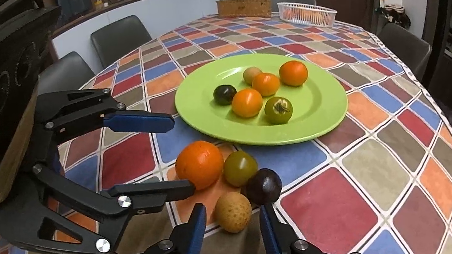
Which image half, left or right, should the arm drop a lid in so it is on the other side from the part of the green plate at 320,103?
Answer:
left
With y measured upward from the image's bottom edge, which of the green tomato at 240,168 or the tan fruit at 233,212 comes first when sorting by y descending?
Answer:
the green tomato
